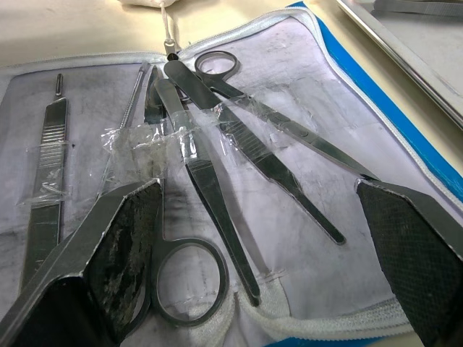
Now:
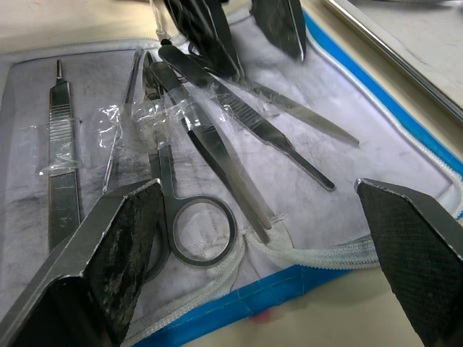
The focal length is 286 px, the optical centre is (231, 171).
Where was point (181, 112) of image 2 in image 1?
[179, 141]
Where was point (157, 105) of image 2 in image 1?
[155, 131]
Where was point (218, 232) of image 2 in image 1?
[207, 287]
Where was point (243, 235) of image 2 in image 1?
[234, 293]
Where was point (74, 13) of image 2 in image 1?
[85, 21]
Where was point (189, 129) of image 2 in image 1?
[187, 160]
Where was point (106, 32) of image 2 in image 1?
[113, 44]
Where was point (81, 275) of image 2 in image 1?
on the gripper
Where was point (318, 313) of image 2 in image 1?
out of view
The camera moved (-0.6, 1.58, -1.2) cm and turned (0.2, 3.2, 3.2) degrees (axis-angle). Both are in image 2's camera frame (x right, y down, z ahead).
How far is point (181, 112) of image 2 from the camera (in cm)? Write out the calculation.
Same point in image 1: (179, 141)
Lens distortion: small
Without the rotation = (179, 141) rotated by (-0.2, -3.2, -3.2) degrees = (161, 145)
Shift in y = 145 − 112 = 33 px
Pixels from centre = 145 − 171 = -26 px
Depth = (focal length × move down − pixels from centre × move ahead) / shift = (286 × 1.58 − (-26) × (-1.2)) / 33 = (451.88 − 31.2) / 33 = 420.68 / 33 = 12.7 cm
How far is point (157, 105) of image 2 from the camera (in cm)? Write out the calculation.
Same point in image 1: (155, 131)
Lens distortion: small
Without the rotation = (155, 131) rotated by (-0.2, -3.2, -3.2) degrees = (136, 136)
Shift in y = 136 − 105 = 31 px
Pixels from centre = 136 − 171 = -35 px
Depth = (focal length × move down − pixels from centre × move ahead) / shift = (286 × 1.58 − (-35) × (-1.2)) / 31 = (451.88 − 42) / 31 = 409.88 / 31 = 13.2 cm
